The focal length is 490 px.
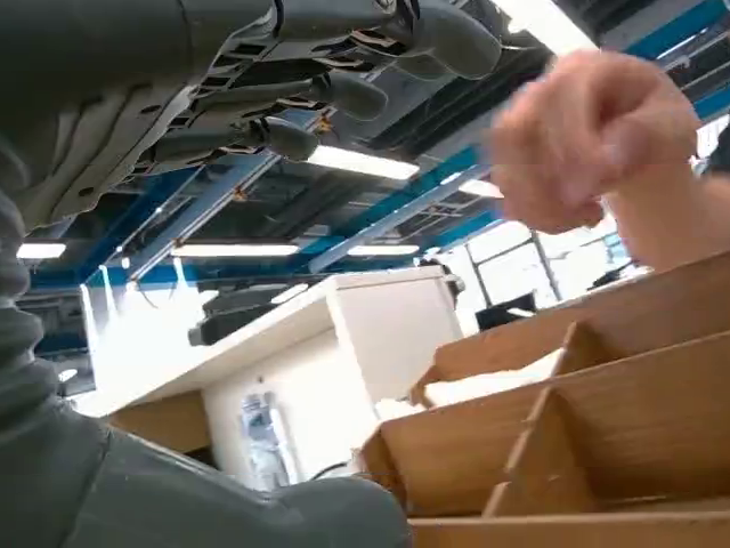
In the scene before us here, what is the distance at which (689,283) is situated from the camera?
0.671ft

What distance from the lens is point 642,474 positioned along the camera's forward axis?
0.587 feet

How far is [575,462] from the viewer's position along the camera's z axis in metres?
0.191

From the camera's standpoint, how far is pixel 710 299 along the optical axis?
0.656 ft

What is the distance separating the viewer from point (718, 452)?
16.3cm

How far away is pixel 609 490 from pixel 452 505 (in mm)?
78

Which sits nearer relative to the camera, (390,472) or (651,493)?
(651,493)

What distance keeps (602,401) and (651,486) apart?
3.6 cm

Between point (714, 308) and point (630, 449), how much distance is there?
7.2 centimetres

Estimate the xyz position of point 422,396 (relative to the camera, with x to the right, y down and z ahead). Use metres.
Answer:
(0.033, 0.070, 0.279)

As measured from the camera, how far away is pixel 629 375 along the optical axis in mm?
177

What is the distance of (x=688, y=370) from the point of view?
0.543 feet

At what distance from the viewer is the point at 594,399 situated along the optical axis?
18.6 centimetres

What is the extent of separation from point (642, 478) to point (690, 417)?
3.1 centimetres

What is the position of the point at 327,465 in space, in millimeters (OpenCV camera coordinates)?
(-58, 302, 772)

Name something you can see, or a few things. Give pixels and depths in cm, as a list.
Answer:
- wooden box (686, 388): 16.7 cm
